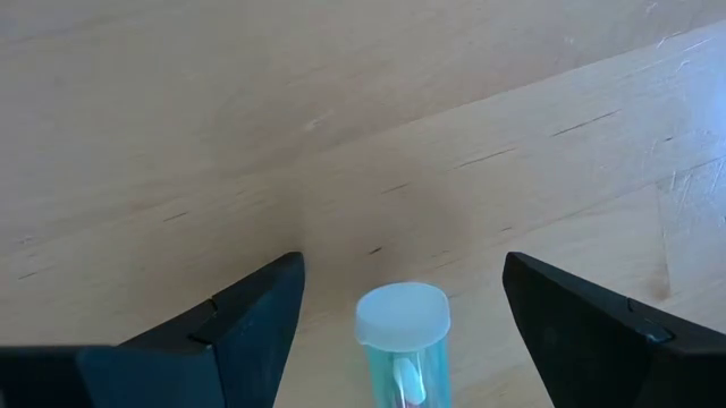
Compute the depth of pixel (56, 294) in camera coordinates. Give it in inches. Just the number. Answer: 3.8
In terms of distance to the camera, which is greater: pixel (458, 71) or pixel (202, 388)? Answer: pixel (458, 71)
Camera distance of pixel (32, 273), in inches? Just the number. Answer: 3.7
